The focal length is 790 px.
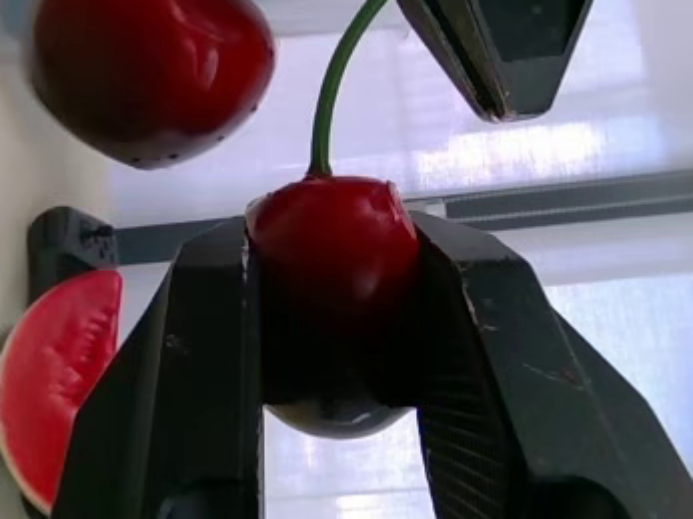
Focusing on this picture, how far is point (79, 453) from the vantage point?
0.06m

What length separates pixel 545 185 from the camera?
800mm

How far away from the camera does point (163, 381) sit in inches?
2.56

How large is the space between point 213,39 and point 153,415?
49 millimetres

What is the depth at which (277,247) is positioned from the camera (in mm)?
85

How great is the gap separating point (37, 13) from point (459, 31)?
0.05 metres

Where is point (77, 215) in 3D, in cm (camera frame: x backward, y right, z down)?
(-48.5, -17.1, -2.7)

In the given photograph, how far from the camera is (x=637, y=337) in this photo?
2.576ft

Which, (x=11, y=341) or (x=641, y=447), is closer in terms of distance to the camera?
(x=641, y=447)

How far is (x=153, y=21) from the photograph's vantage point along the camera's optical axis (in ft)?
0.29

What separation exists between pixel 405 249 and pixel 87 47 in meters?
0.04

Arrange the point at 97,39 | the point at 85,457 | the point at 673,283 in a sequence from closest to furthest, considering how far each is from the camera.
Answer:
the point at 85,457
the point at 97,39
the point at 673,283

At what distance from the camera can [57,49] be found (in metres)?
0.09

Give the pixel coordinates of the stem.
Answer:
[339, 59]

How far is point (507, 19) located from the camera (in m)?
0.09

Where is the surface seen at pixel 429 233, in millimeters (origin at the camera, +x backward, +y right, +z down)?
(-91, 9, -3)

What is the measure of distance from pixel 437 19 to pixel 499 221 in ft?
2.31

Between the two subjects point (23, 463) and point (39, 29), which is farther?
point (23, 463)
